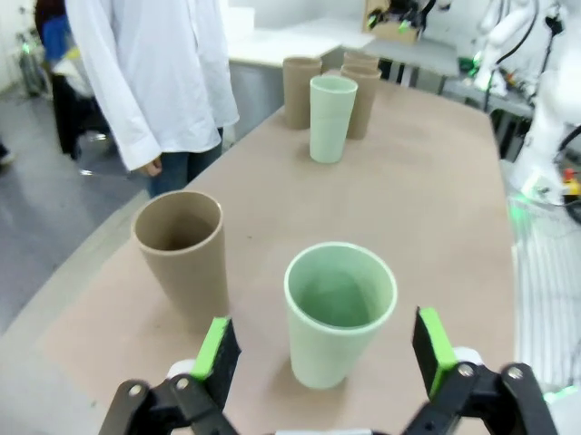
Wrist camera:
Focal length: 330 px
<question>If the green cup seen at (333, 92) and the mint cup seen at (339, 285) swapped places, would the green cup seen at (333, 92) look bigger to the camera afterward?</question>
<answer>yes</answer>
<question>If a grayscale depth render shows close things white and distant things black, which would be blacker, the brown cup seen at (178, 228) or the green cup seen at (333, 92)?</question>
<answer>the green cup</answer>
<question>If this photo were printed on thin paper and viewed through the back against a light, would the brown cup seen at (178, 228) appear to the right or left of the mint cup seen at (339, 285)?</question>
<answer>right</answer>
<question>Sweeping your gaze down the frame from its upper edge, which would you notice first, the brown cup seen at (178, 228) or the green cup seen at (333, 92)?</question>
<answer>the green cup</answer>
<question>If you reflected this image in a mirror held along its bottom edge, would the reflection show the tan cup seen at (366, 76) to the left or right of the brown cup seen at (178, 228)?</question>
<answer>right</answer>
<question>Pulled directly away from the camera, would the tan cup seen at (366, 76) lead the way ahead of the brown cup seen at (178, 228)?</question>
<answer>yes</answer>
